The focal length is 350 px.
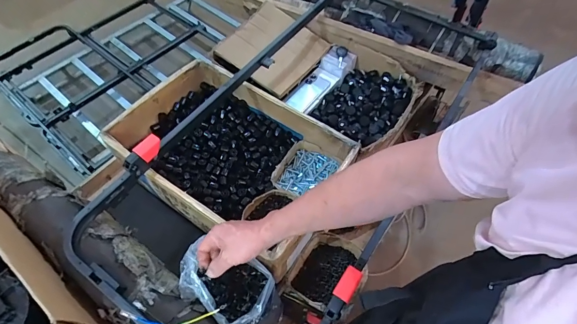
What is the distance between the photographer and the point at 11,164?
79.3 cm

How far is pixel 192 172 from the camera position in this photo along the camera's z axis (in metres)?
0.918

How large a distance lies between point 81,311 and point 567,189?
709mm

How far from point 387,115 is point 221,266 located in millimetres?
617

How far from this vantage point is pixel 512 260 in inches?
11.56

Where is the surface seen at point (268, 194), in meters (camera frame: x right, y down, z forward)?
(-0.048, 0.078, 0.848)

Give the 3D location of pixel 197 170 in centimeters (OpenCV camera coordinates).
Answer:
(-24.2, 2.2, 92.2)

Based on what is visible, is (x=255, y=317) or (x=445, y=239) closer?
(x=255, y=317)

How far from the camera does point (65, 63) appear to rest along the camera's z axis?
2206mm

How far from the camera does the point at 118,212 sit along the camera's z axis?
936 mm

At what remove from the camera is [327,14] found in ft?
3.928

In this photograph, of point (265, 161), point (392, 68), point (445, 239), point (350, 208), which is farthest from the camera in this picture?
point (445, 239)

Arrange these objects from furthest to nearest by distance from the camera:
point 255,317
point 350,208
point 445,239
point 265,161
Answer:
point 445,239 > point 265,161 > point 255,317 > point 350,208

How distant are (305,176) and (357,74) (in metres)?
0.413

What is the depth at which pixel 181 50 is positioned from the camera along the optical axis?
2391 millimetres

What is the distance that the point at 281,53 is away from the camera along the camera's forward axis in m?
1.106

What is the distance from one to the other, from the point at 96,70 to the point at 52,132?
0.731m

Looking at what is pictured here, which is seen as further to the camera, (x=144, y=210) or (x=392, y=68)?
(x=392, y=68)

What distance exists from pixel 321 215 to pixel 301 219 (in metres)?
0.033

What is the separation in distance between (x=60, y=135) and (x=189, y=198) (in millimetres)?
1433

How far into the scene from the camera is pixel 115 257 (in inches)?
25.26

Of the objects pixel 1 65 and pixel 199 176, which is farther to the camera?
pixel 1 65

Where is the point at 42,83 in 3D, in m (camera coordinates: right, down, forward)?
(-1.453, -0.464, 2.053)
